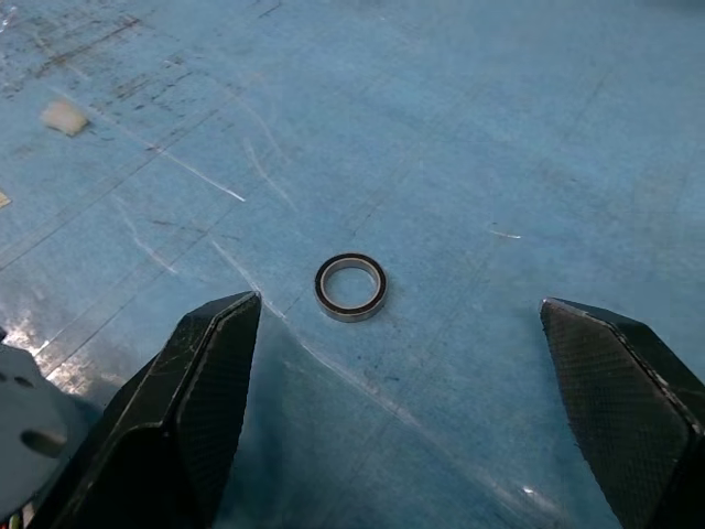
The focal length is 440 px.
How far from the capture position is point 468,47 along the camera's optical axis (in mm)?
196

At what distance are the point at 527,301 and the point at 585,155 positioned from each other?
0.071 metres

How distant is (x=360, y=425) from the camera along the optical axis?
10.3cm

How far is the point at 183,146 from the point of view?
0.521 feet

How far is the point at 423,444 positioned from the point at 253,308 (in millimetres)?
50

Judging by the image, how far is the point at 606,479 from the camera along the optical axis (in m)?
0.075

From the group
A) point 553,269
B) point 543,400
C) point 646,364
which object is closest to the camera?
point 646,364

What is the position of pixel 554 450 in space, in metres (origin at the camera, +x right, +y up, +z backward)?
(0.048, -0.043, -0.100)

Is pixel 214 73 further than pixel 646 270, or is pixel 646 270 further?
pixel 214 73

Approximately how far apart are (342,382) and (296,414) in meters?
0.013

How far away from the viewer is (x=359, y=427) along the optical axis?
103 mm

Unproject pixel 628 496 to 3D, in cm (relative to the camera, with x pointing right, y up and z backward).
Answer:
(4.5, -3.7, -6.9)

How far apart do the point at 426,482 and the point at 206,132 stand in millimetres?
138

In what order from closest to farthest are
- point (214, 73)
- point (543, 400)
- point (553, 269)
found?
point (543, 400) → point (553, 269) → point (214, 73)

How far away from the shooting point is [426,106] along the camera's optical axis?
17.1 cm

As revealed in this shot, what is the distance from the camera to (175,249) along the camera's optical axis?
0.434 feet

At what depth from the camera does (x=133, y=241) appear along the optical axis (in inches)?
5.28

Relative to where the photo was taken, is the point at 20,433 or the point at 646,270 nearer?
the point at 20,433

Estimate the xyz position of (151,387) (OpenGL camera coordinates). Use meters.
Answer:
(-0.029, -0.018, -0.064)

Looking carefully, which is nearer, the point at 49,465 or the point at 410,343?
the point at 49,465

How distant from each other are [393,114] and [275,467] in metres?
0.131

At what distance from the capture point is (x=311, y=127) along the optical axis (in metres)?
0.164

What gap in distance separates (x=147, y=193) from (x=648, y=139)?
183 millimetres
